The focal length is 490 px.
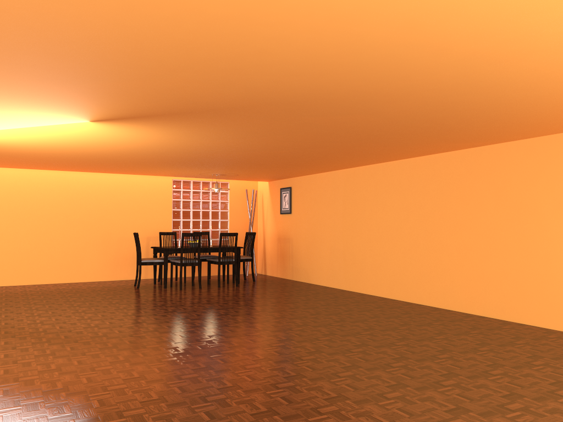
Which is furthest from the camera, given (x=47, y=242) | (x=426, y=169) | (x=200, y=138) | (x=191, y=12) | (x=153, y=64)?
(x=47, y=242)

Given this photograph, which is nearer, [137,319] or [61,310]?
[137,319]

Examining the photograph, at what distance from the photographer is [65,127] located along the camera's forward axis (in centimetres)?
404

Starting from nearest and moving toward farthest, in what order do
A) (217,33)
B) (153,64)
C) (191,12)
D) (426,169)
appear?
1. (191,12)
2. (217,33)
3. (153,64)
4. (426,169)

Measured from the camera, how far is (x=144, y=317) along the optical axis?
4793mm

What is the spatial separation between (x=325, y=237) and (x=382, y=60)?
5.07 meters

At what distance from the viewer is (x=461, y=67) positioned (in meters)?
2.50

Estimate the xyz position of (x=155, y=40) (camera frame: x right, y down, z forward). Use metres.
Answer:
(-0.56, -0.75, 2.15)

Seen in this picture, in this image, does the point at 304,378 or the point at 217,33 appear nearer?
the point at 217,33

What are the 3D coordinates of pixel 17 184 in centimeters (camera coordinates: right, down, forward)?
(-397, -40, 733)

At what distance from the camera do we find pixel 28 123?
12.8 ft

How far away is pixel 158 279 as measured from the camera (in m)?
7.83

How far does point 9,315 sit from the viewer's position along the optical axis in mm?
4890

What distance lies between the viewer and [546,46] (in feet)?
7.24

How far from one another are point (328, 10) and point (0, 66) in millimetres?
1753

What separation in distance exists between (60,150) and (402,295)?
14.0 feet

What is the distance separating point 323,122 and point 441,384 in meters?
2.07

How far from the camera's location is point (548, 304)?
4308 mm

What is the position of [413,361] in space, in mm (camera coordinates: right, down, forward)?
(879, 1003, 3240)

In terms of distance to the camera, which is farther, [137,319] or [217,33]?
[137,319]

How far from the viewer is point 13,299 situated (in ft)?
19.5

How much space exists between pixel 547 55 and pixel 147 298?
16.6 feet

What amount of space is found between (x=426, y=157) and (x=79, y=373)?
166 inches
